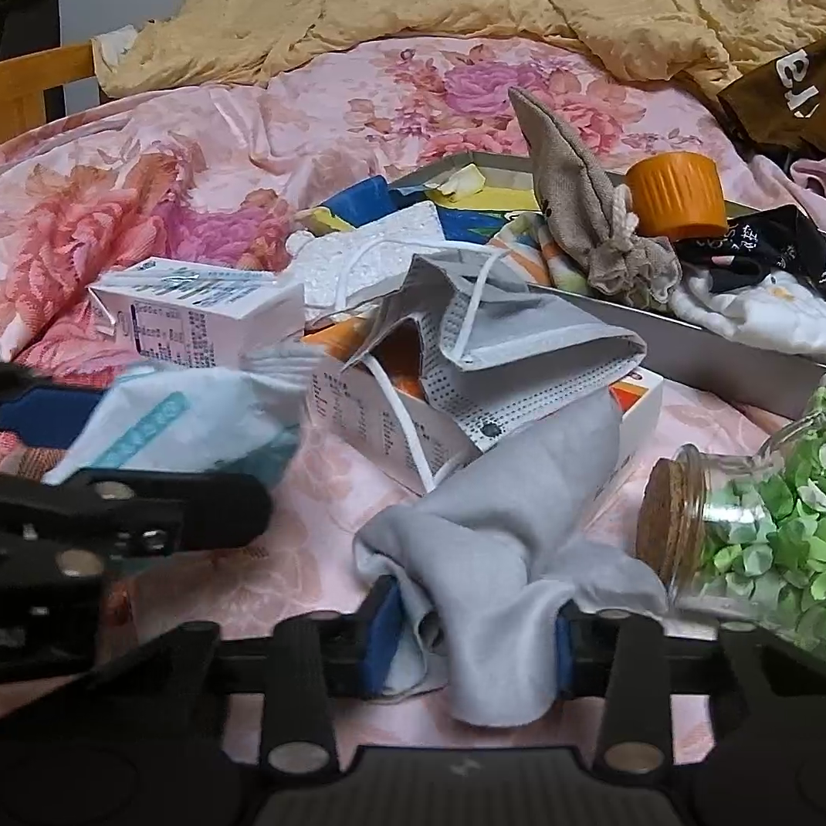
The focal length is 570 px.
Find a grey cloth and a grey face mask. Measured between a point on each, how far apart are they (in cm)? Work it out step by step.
Grey cloth: pixel (634, 267), depth: about 24.3 cm
Grey face mask: pixel (509, 350), depth: about 17.1 cm
Offset across the image: about 8.3 cm
Depth offset = 24.3 - 17.1 = 7.2 cm
Total distance = sqrt(offset across the image^2 + depth offset^2) = sqrt(8.3^2 + 7.2^2) = 11.0 cm
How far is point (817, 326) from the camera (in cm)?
21.8
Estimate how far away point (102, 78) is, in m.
0.536
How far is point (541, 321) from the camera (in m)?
0.186
